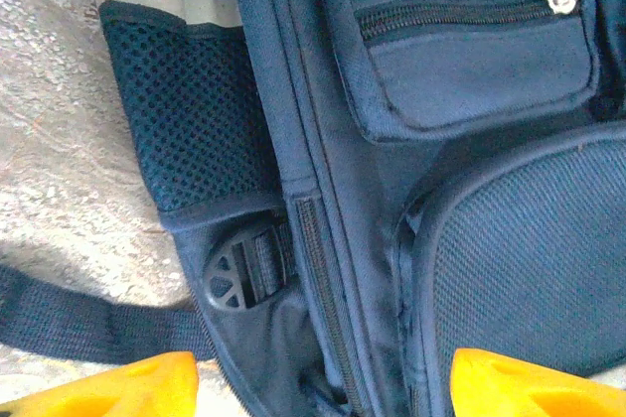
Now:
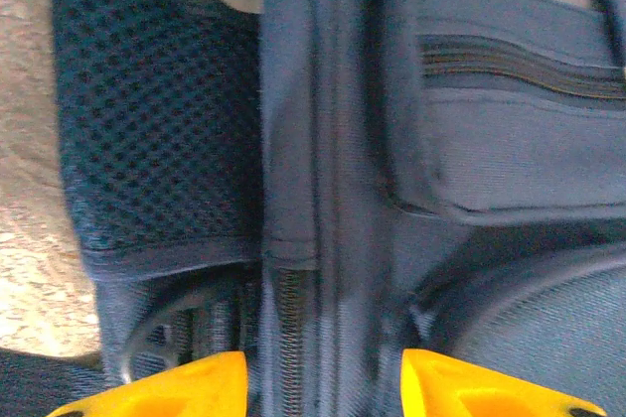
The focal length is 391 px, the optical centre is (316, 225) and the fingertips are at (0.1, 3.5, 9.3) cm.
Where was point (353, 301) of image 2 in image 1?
[354, 217]
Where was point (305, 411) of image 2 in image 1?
[337, 303]
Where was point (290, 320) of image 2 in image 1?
[310, 237]
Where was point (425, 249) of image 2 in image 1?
[407, 169]
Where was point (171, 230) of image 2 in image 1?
[216, 190]
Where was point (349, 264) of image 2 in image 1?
[345, 190]
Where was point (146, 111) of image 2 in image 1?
[183, 112]
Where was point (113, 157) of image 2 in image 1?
[169, 146]
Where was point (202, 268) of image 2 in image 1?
[242, 214]
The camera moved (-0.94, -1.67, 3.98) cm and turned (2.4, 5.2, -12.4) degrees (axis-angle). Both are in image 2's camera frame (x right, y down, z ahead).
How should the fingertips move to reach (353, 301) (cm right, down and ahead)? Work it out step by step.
Same point in image 1: (354, 217)
Lens distortion: small
Corrected for the turn = (354, 217) rotated by (-2.4, -5.2, 12.4) degrees = (318, 238)
Disparity in y = 238 - 301 = -63 px
Pixels from centre = 238 - 225 = 13 px
Depth = (focal length * move down - pixels from centre * move ahead) / disparity = (391 * (-1.67) - 13 * 3.98) / (-63) = (-652.97 - 51.74) / (-63) = -704.71 / (-63) = 11.2 cm
Right of the camera = (x - centre x) * depth / focal length = (353 - 316) * 11.2 / 391 = 1.1 cm
Down from the camera = (y - centre y) * depth / focal length = (301 - 225) * 11.2 / 391 = 2.2 cm
Offset = (right, down, depth) - fingertips = (1.1, 2.2, 11.2) - (0.1, 3.5, 9.3) = (1.0, -1.3, 1.9) cm
Between the fingers? no
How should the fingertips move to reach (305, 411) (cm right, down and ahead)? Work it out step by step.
Same point in image 1: (337, 303)
Lens distortion: small
Corrected for the turn = (337, 303) rotated by (-2.4, -5.2, 12.4) degrees = (283, 319)
Disparity in y = 319 - 411 = -92 px
Pixels from centre = 319 - 225 = 94 px
Depth = (focal length * move down - pixels from centre * move ahead) / disparity = (391 * (-1.67) - 94 * 3.98) / (-92) = (-652.97 - 374.12) / (-92) = -1027.09 / (-92) = 11.2 cm
Right of the camera = (x - centre x) * depth / focal length = (305 - 316) * 11.2 / 391 = -0.3 cm
Down from the camera = (y - centre y) * depth / focal length = (411 - 225) * 11.2 / 391 = 5.3 cm
Offset = (right, down, depth) - fingertips = (-0.3, 5.3, 11.2) - (0.1, 3.5, 9.3) = (-0.4, 1.8, 1.9) cm
Between the fingers? no
